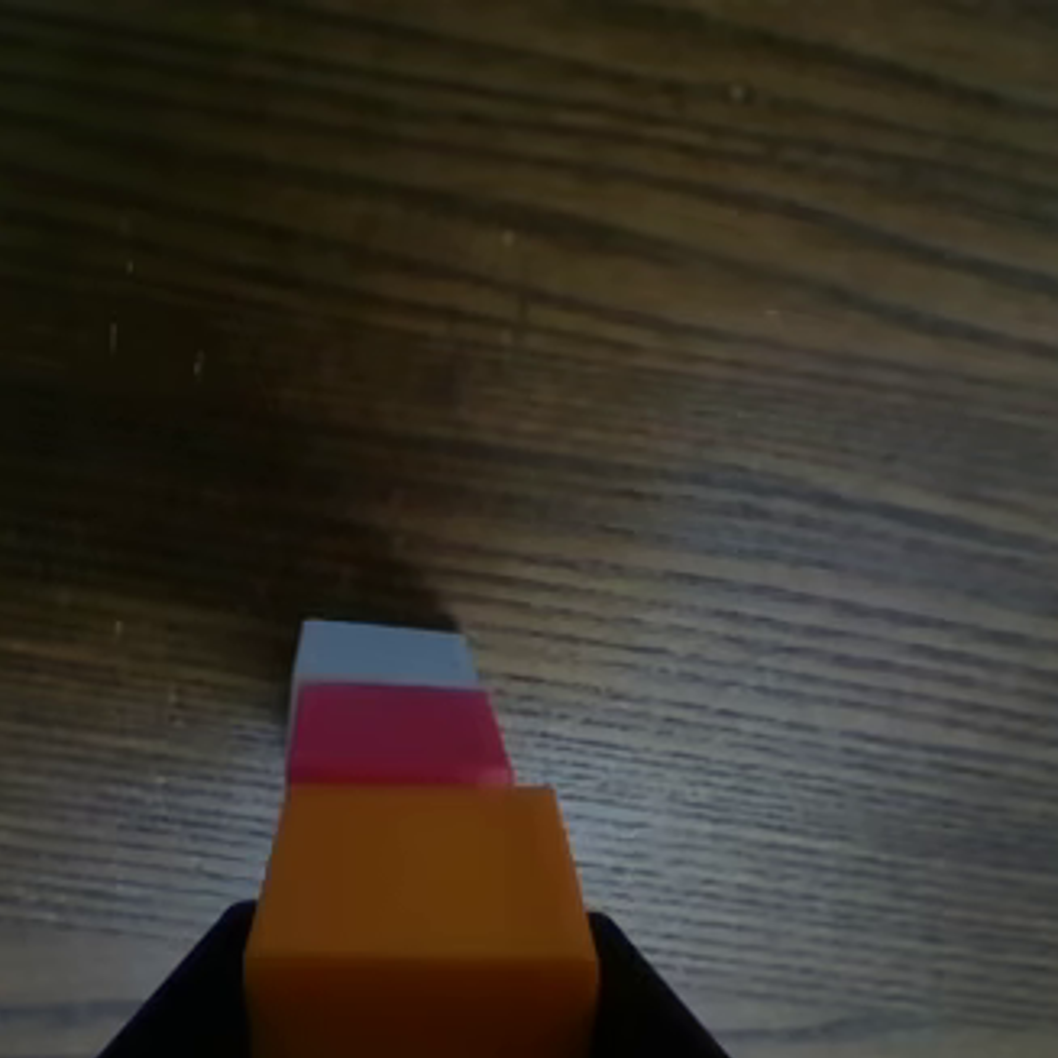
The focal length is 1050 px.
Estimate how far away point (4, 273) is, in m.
0.153
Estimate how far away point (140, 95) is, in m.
0.149
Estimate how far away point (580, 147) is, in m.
0.153
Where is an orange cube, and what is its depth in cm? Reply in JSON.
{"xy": [422, 965], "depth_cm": 7.6}
